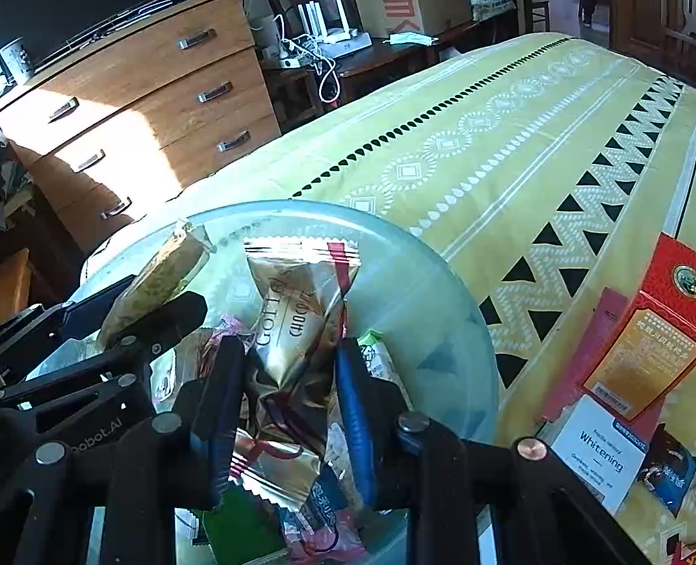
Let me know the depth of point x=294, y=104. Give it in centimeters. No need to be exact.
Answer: 131cm
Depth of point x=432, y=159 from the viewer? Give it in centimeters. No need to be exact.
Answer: 57cm
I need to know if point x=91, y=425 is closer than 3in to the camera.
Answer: no
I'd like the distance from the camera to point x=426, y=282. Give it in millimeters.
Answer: 289mm
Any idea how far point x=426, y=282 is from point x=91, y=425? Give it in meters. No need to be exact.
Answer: 0.24m
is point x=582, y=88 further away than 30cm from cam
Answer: yes
